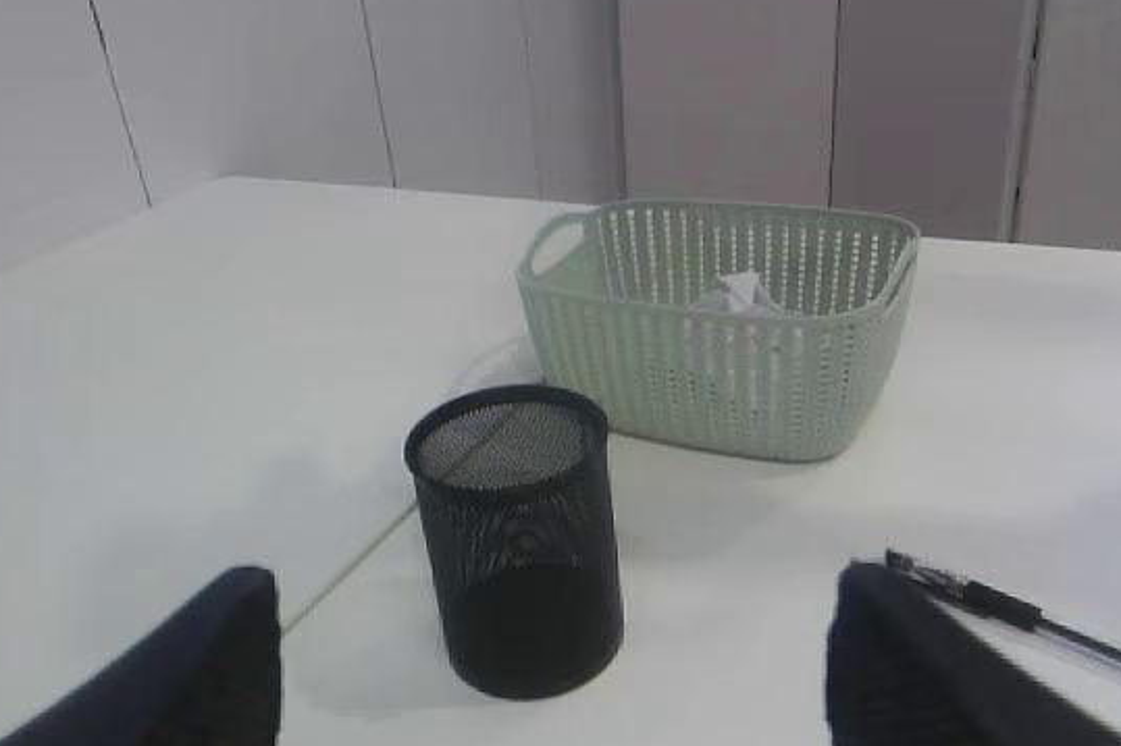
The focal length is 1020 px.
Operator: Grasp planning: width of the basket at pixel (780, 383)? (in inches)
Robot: That'd be about 8.0 in.
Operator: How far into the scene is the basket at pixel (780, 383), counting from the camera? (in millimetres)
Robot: 526 mm or so.
